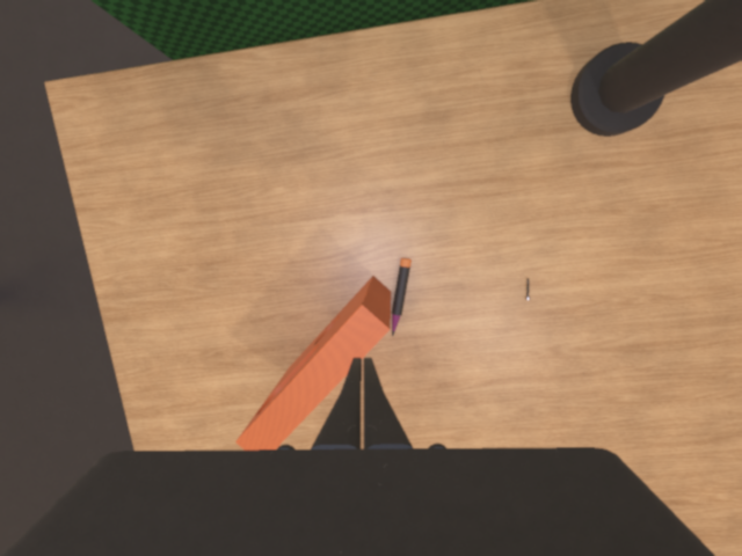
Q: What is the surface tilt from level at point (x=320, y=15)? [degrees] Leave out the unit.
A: 90
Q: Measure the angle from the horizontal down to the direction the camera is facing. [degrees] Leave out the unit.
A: 80
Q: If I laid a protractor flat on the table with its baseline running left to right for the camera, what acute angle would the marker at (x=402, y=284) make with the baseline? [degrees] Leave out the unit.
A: 81
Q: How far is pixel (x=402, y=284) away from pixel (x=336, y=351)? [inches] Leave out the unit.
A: 6.2
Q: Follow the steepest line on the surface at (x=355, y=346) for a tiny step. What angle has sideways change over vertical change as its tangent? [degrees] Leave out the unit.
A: 90
